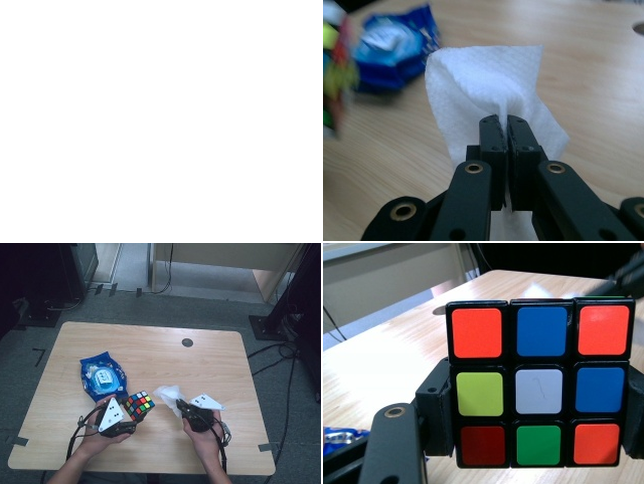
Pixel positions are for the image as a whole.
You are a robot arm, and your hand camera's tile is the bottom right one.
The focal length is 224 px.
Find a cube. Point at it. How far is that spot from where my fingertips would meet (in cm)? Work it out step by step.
Where the fingertips would meet: pixel (527, 370), depth ~ 11.2 cm
Cube: pixel (538, 382), depth ~ 7.6 cm
Ahead = object depth - fingertip depth = 7.6 - 11.2 = -3.6 cm
Right of the fingertips ~ 0.1 cm
Down from the fingertips ~ 0.4 cm
Straight-line distance = sqrt(ahead**2 + right**2 + down**2) = sqrt((-3.6)**2 + 0.1**2 + 0.4**2) = 3.6 cm
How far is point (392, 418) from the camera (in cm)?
6.7
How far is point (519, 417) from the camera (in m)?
0.079
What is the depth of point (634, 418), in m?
0.072
